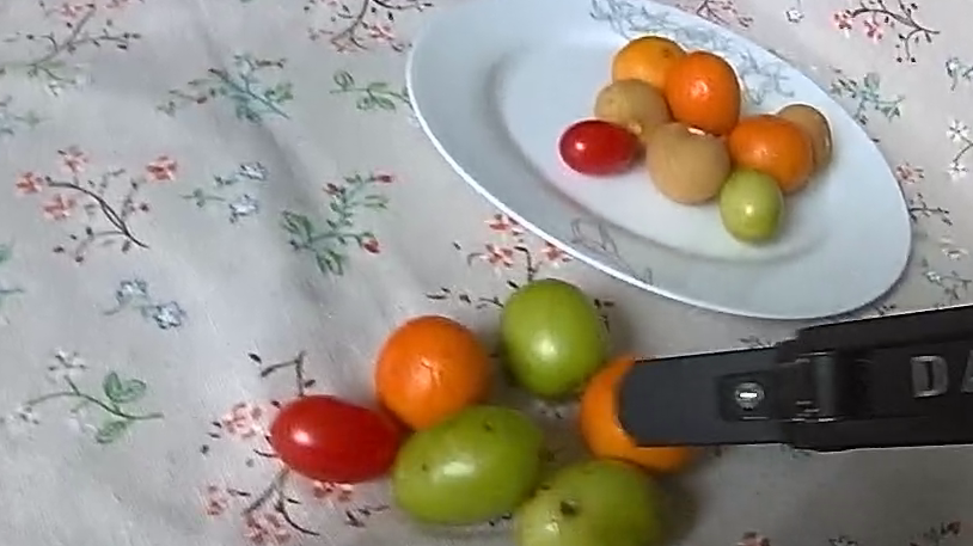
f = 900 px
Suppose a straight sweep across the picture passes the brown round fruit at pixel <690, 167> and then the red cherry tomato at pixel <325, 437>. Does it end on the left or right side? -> left
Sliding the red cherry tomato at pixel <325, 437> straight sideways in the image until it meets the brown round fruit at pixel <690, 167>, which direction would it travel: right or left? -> right
